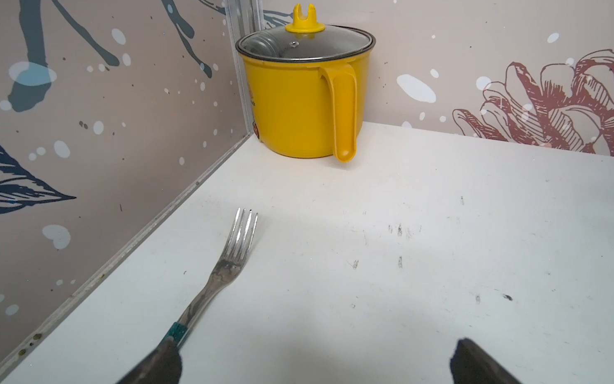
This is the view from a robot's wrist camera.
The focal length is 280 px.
The range from the camera to the spot at [465, 193] is 31.3 centimeters.
The camera sees the spot at [163, 282] at a depth of 24.0 centimeters.
The spot at [53, 2] appears at a camera distance of 23.8 centimeters.
From the viewpoint of this photo, the spot at [502, 275] is 23.3 centimeters away.
The distance between the lens and the spot at [153, 114] is 34.2 centimeters.
The z-distance from the camera to the spot at [488, 266] is 24.0 centimeters.
